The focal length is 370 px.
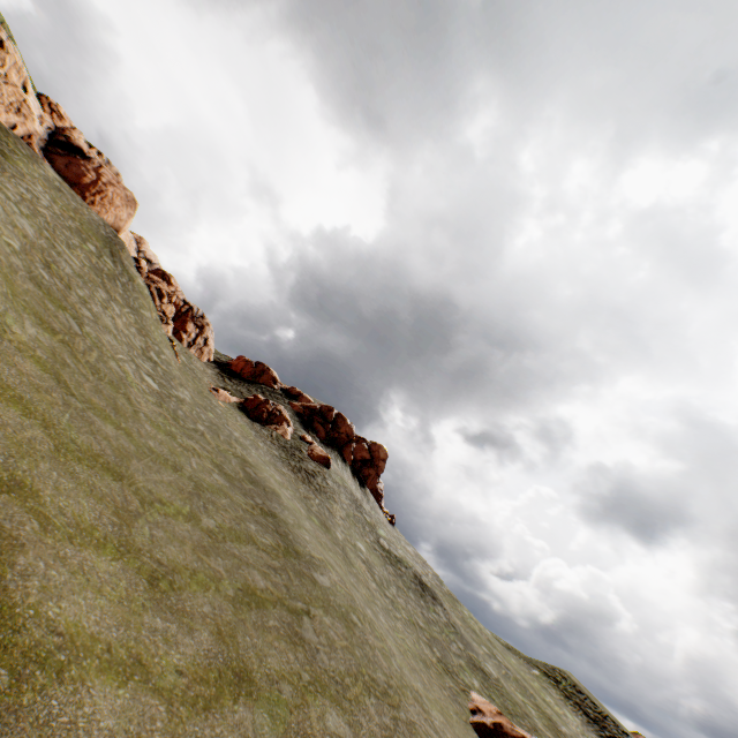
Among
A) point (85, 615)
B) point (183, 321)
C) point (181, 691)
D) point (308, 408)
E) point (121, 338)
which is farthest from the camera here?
point (308, 408)

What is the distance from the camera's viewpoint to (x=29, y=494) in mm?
8031

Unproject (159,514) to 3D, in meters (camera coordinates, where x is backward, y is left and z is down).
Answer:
(-12.19, 6.91, 4.82)

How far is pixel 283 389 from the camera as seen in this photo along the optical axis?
5394cm

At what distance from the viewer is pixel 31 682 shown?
535 cm

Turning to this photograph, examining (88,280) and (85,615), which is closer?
(85,615)

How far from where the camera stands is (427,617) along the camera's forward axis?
29562 mm

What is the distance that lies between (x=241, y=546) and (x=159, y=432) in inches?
274

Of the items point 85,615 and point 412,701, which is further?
point 412,701

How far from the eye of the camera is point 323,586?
16641 mm

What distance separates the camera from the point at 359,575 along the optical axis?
974 inches

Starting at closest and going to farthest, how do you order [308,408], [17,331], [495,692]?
[17,331] → [495,692] → [308,408]

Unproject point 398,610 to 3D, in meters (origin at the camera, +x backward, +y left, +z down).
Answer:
(-26.30, -2.10, 17.22)

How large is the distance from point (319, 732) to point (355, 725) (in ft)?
5.85

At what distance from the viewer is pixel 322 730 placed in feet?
31.4

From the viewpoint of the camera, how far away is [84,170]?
3853 centimetres

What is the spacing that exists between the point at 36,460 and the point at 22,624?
4435 millimetres

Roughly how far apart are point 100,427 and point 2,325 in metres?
4.19

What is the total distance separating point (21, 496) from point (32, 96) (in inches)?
1992

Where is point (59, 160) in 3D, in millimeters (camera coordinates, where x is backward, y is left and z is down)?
(-37125, 31150, -20941)

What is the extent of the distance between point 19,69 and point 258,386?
130ft

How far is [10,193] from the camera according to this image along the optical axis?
2039 centimetres
